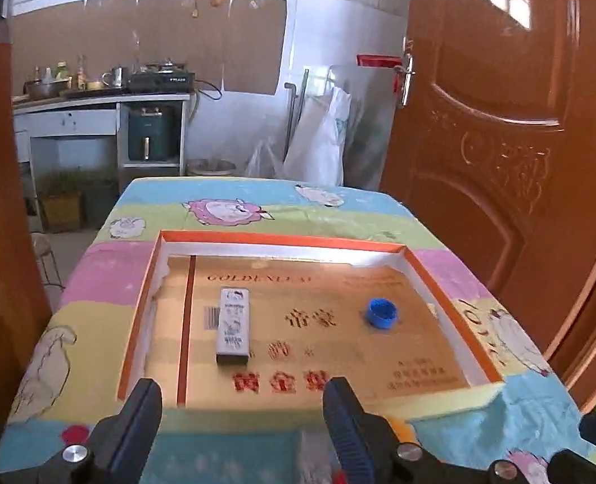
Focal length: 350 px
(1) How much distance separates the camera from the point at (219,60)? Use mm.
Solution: It's 1858 mm away.
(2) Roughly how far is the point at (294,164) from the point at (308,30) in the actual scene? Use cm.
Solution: Roughly 100.5 cm in a straight line.
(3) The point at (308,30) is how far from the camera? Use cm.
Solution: I'd estimate 189.5 cm.
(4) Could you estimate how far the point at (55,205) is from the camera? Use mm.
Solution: It's 1522 mm away.
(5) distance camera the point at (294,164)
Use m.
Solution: The camera is 1.653 m from the point at (294,164).
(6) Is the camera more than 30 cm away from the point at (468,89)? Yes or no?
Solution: yes
